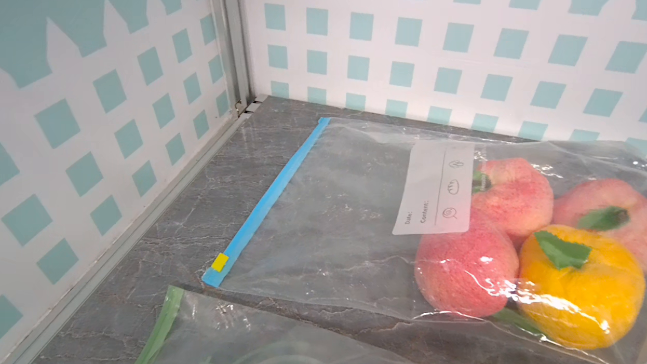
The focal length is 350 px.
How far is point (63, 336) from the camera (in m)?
0.249
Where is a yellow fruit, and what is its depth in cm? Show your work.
Position in the image: (583, 302)
Edges: (566, 346), (591, 231)
Apparent size = √((591 - 566)² + (346 - 231)²) = 118 px
True size ≈ 7.0 cm
Depth = focal length · true size / apparent size = 350 · 7.0 / 118 = 20.8 cm
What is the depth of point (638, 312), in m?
0.204
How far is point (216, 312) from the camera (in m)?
0.259
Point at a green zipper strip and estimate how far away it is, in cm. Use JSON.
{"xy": [175, 294], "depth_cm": 26.5}
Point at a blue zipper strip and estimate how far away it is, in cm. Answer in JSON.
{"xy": [213, 277], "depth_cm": 28.0}
